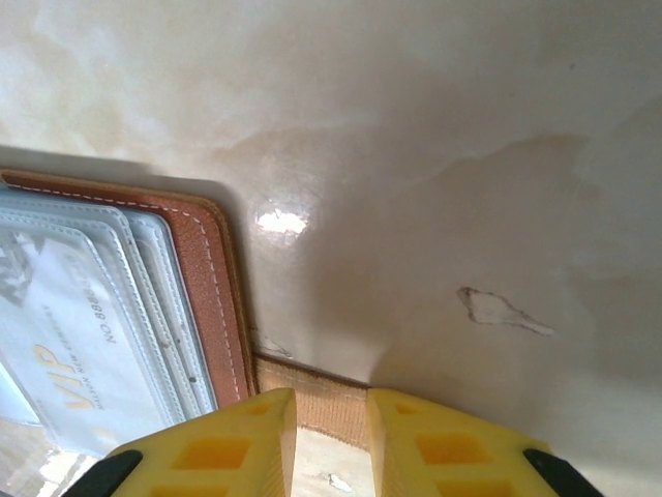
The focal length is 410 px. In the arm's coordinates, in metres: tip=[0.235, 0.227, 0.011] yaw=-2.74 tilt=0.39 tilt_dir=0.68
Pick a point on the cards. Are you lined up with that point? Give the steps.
Cards: pixel (72, 358)
Where the gripper would land: (338, 396)
Offset right in the picture ≈ -0.069 m
Offset up in the picture ≈ 0.001 m
Picture right, in the arm's axes = (cos(yaw), sin(yaw)) = (cos(-2.74), sin(-2.74)) = (-0.920, -0.391)
Picture up, in the arm's axes = (-sin(yaw), cos(yaw)) = (0.391, -0.920)
Move = offset right · picture right + offset up · picture up = -0.069 · (-0.920, -0.391) + 0.001 · (0.391, -0.920) = (0.064, 0.026) m
New position = tip + move = (0.235, 0.227) + (0.064, 0.026) = (0.299, 0.253) m
Length of the move = √(0.064² + 0.026²) = 0.069 m
Lined up (within 0.02 m)? 0.069 ≥ 0.02, so no
